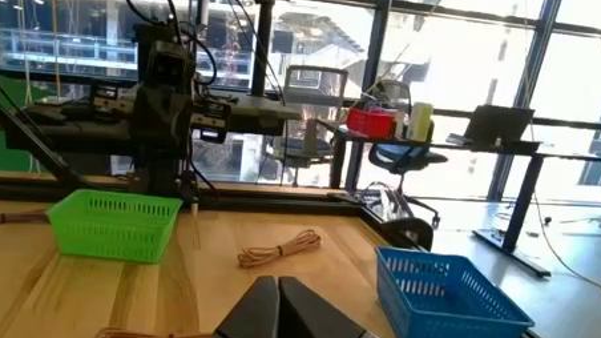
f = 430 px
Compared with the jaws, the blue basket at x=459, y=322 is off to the right.
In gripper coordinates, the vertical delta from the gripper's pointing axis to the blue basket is 16.5 centimeters down.
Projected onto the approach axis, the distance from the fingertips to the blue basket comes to 23.0 centimeters.
